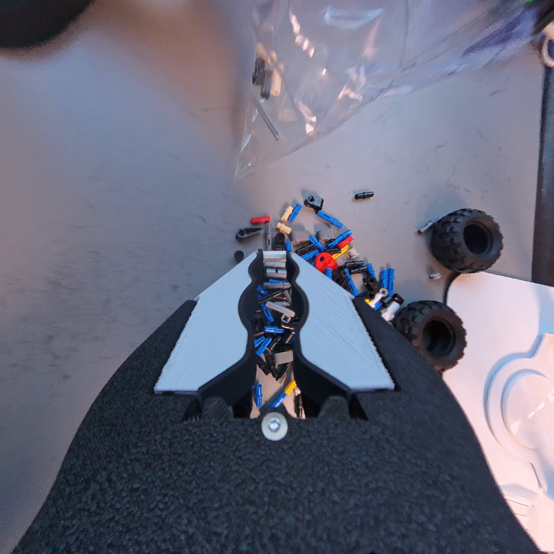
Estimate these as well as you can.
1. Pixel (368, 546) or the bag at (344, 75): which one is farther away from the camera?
the bag at (344, 75)
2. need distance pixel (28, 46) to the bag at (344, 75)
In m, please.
0.248 meters
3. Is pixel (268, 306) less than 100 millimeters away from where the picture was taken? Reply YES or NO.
NO
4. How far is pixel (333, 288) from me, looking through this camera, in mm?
102 millimeters
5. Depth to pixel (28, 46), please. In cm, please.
16.9 centimeters
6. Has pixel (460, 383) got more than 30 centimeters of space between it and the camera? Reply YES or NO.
NO
